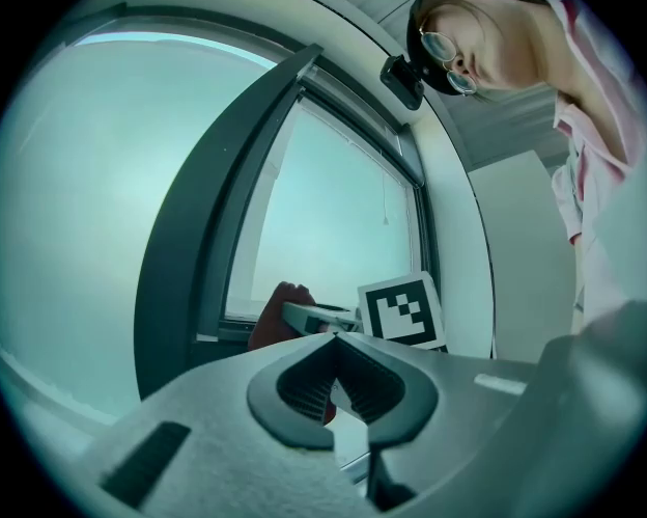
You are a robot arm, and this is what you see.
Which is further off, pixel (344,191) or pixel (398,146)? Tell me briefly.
The more distant is pixel (398,146).
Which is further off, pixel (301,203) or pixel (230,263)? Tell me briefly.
The more distant is pixel (301,203).
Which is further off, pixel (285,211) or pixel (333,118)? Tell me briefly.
The more distant is pixel (333,118).
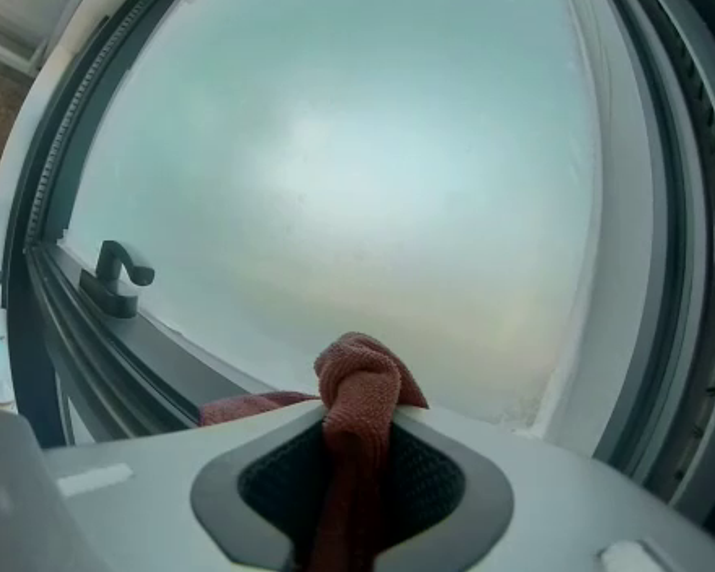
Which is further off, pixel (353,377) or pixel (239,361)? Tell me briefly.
The more distant is pixel (239,361).
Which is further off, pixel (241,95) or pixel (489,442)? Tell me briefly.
The more distant is pixel (241,95).
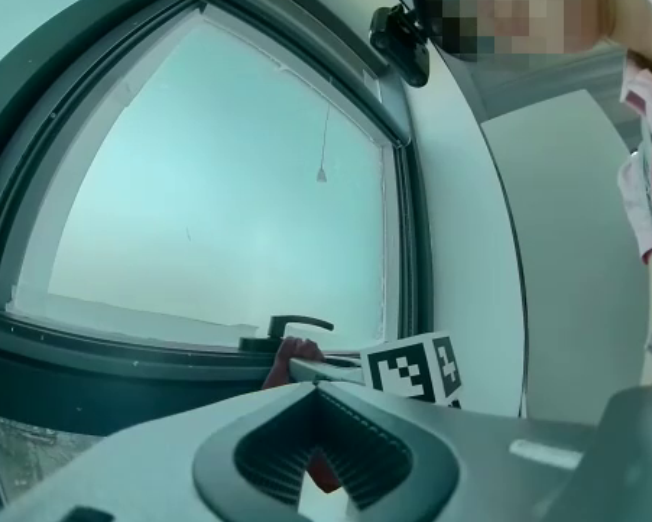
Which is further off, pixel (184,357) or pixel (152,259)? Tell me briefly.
The more distant is pixel (152,259).
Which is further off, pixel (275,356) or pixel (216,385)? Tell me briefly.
The more distant is pixel (275,356).
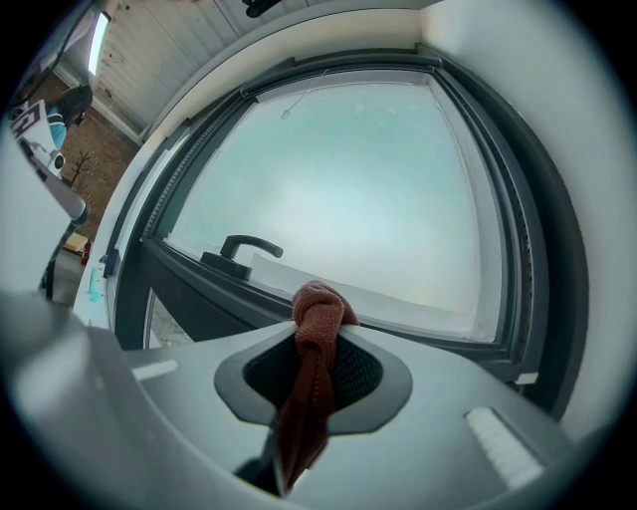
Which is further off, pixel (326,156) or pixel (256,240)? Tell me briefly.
The more distant is pixel (326,156).
